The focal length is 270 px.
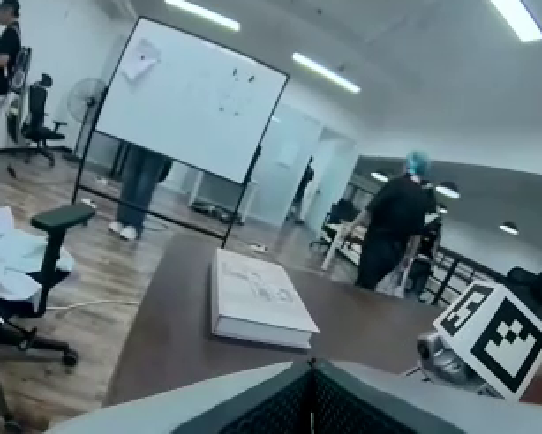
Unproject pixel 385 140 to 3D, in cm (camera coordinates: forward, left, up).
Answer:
(468.1, -214.3, 148.4)

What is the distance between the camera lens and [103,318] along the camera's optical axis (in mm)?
1274

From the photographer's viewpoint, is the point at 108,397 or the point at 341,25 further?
the point at 341,25

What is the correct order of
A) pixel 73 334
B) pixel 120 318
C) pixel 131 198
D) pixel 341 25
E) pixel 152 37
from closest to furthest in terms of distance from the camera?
pixel 73 334 < pixel 120 318 < pixel 152 37 < pixel 131 198 < pixel 341 25

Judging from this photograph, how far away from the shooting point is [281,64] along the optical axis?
4563 millimetres

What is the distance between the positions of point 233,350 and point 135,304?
1.418 m

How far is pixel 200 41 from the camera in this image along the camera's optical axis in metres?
1.713

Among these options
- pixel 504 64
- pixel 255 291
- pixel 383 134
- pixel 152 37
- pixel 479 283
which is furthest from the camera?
pixel 383 134

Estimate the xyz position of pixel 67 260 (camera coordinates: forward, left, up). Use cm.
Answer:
(86.7, 74.7, -14.9)

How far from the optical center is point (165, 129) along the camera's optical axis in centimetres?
183.4

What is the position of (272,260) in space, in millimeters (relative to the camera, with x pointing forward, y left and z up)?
(3148, -18, -515)

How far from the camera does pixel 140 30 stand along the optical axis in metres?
1.641

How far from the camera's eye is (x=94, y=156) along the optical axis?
4280 millimetres

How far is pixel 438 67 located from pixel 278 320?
4772mm

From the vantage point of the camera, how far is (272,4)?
3586 millimetres

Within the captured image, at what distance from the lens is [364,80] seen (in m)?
4.775

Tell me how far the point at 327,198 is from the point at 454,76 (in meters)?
3.147

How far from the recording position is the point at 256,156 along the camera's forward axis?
6.442ft

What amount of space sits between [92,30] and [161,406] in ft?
18.357

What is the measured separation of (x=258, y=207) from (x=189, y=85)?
11.178 ft

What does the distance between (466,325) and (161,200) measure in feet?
13.717

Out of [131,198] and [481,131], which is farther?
[481,131]

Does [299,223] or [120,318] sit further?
[299,223]
